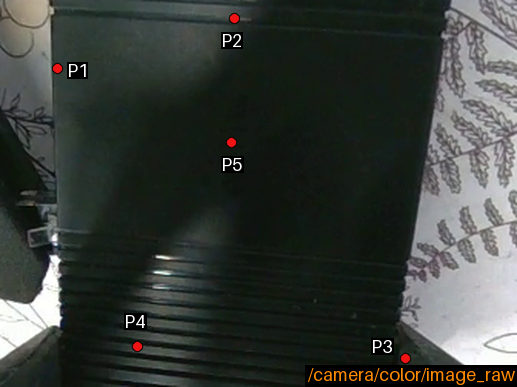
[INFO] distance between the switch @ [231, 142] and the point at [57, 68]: 33 mm.
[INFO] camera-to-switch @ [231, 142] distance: 116 mm.
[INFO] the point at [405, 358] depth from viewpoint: 120 mm.
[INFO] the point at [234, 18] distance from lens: 111 mm.
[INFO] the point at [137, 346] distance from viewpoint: 127 mm.
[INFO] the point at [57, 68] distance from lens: 116 mm.
